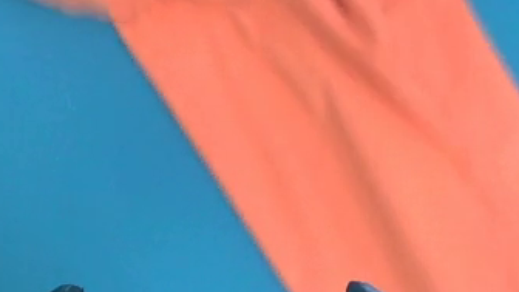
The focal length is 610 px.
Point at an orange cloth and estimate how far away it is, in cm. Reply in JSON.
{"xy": [301, 27], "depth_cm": 36.0}
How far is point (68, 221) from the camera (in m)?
0.363
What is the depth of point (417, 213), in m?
0.359
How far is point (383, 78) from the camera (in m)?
0.357
